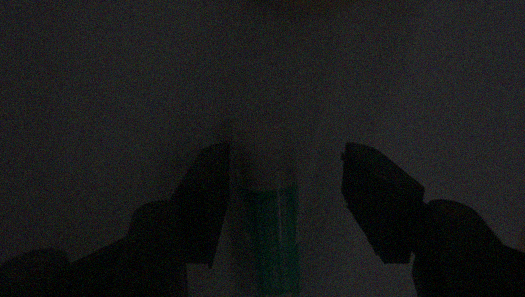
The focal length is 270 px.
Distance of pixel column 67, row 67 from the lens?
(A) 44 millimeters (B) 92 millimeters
(B)
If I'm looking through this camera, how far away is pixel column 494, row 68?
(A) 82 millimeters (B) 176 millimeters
(B)
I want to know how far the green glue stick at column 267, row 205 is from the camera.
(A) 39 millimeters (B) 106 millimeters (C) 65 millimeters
(B)
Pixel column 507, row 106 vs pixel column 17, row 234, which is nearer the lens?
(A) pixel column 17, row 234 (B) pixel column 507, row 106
(A)
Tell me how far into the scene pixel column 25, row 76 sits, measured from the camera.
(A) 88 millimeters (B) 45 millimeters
(A)
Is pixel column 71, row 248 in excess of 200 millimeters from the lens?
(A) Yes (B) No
(B)
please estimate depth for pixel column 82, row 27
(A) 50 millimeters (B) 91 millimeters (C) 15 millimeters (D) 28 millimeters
(B)
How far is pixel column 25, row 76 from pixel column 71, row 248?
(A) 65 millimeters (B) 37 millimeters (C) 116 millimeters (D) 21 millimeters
(A)
